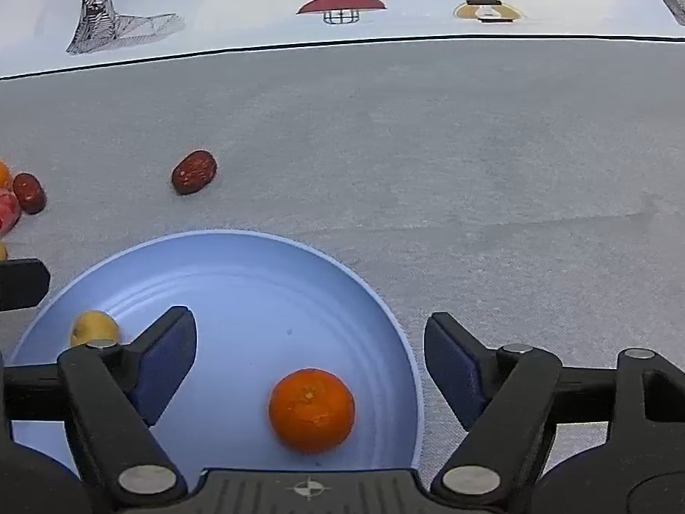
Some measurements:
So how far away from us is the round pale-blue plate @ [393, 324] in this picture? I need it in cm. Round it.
25 cm

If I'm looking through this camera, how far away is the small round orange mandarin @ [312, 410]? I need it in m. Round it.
0.22 m

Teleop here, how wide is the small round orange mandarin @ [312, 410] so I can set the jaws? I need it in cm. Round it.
4 cm

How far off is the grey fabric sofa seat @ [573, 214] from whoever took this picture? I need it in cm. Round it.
31 cm

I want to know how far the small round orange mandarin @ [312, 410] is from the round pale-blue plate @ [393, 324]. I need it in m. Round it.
0.06 m

